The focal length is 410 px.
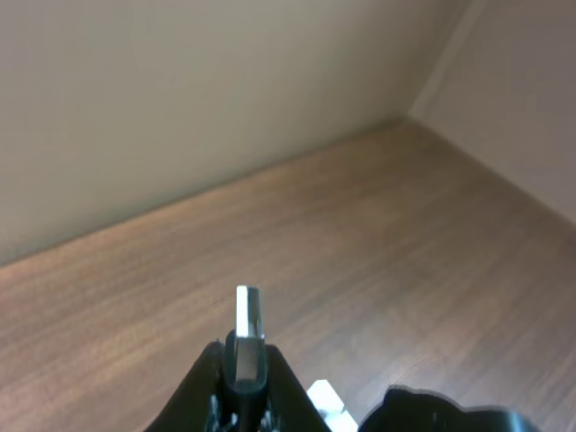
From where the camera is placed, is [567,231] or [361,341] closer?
[361,341]

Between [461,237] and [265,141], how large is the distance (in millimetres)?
352

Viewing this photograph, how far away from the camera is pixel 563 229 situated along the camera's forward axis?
31.13 inches

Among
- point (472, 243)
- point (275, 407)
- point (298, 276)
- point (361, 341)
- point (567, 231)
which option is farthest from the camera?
point (567, 231)

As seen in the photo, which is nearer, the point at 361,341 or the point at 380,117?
the point at 361,341

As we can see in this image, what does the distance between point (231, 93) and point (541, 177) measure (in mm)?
638

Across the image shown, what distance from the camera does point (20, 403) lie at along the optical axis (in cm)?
33.9

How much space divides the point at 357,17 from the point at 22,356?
597 millimetres

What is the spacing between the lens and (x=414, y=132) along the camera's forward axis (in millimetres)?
911

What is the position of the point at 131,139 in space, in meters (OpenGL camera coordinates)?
(-0.180, 0.087, -0.454)

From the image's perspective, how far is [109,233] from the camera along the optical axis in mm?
496

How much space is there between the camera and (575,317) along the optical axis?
2.066 ft

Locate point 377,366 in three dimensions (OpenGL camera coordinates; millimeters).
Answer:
(100, -171, -476)

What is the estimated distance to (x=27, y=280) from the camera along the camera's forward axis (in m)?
0.42

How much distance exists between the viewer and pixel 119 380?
14.92 inches

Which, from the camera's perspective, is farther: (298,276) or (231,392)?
(298,276)

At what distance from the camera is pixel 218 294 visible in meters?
0.48

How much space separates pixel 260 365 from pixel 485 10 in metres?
0.90

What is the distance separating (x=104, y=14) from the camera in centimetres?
34.3

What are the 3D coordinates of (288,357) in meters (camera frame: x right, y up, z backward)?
(-0.001, -0.155, -0.450)

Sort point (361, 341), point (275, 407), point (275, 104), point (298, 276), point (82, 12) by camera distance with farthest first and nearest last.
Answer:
point (275, 104)
point (298, 276)
point (361, 341)
point (82, 12)
point (275, 407)

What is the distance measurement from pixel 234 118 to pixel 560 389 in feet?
1.74

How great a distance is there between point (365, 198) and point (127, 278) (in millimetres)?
405
